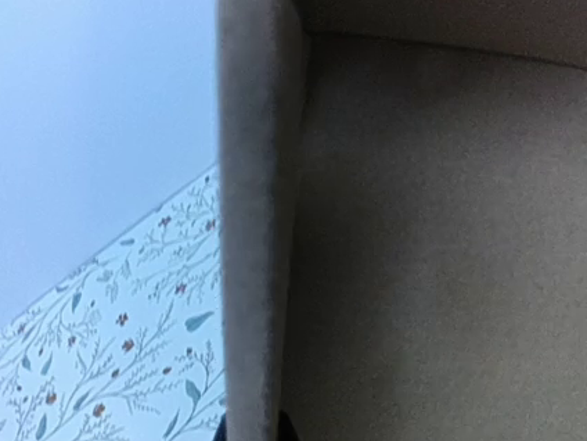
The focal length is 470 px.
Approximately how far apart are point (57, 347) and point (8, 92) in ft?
0.956

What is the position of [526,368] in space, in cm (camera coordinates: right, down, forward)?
(5.2, 3.3, 9.4)

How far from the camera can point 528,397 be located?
0.306ft

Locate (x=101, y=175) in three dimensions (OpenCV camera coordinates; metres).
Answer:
(-0.233, -0.053, 0.540)

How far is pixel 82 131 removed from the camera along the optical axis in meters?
0.504

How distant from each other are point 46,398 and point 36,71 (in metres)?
0.355

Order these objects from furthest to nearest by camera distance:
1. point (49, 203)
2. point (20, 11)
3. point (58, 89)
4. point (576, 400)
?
point (49, 203) → point (58, 89) → point (20, 11) → point (576, 400)

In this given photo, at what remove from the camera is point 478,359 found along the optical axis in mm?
96

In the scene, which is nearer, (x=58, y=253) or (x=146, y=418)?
(x=146, y=418)

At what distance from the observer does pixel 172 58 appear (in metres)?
0.530

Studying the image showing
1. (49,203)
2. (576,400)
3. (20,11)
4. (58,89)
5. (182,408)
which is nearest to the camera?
(576,400)

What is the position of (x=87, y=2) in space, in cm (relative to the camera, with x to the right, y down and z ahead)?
(-22.4, -23.9, 44.4)

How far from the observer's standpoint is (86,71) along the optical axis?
477 mm

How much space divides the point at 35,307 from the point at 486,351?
59.4 centimetres

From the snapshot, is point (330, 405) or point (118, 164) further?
point (118, 164)

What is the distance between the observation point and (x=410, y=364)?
97 millimetres

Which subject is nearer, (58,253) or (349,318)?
(349,318)

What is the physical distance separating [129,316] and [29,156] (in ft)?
0.715

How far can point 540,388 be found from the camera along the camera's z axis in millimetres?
93

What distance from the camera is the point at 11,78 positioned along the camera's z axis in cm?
43.1

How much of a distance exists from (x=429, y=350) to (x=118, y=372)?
15.74 inches

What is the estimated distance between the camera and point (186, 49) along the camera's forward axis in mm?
534

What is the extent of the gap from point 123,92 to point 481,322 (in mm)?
510
